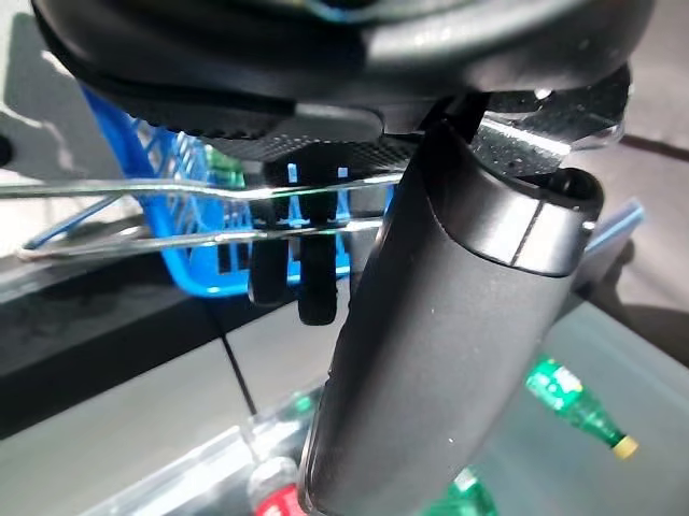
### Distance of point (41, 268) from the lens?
0.572 m or so.

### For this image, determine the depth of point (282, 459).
The camera is 0.436 m from point (282, 459).

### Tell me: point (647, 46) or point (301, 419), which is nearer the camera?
That's point (301, 419).

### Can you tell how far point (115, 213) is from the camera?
I'd estimate 0.668 m.

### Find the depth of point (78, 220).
It's 0.643 m away.

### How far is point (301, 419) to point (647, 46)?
About 0.961 m.

